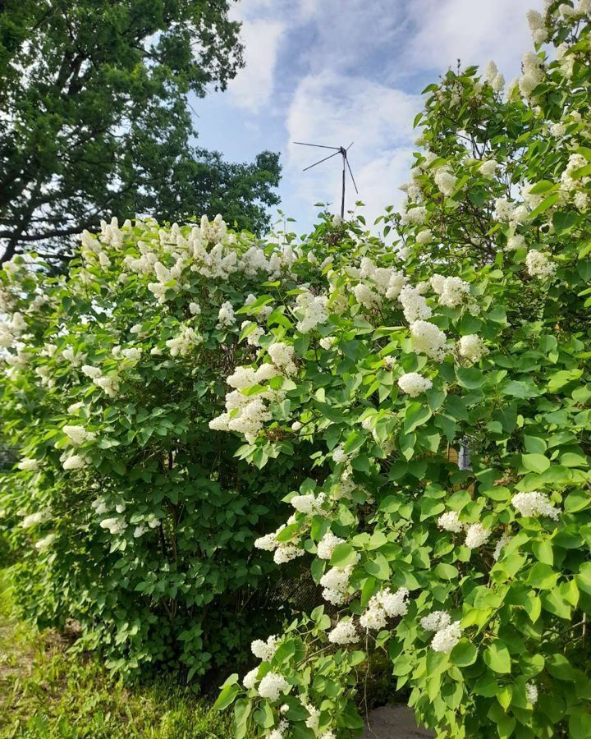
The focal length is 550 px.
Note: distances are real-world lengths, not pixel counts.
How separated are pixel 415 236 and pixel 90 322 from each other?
2.21m

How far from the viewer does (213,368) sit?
3445 millimetres

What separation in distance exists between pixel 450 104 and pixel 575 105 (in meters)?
0.83

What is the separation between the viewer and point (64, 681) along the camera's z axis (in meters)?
3.46

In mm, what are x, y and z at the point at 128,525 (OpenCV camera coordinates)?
(-1001, 937, 3287)

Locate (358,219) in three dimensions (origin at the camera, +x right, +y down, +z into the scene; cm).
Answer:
(51, -121, 441)

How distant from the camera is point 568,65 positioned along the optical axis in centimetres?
278

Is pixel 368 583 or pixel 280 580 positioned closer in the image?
pixel 368 583

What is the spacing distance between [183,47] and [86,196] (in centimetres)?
542

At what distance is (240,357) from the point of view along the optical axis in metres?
3.40

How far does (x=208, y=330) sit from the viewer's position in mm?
3336

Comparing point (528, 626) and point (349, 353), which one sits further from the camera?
point (349, 353)

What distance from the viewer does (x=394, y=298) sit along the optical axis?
100 inches

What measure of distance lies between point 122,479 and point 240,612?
118 centimetres

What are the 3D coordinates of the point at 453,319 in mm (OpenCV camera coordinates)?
(576, -184, 1998)

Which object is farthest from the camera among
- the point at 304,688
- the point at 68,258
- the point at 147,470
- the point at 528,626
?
the point at 68,258

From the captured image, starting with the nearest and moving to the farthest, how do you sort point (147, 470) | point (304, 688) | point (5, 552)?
point (304, 688) → point (147, 470) → point (5, 552)

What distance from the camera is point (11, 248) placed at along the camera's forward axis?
14.1 metres

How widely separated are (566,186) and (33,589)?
405cm

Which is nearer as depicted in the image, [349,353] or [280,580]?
[349,353]

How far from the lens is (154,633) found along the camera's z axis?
3.40 m

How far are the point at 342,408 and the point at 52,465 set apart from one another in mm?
2123

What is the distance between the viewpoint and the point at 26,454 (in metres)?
3.34
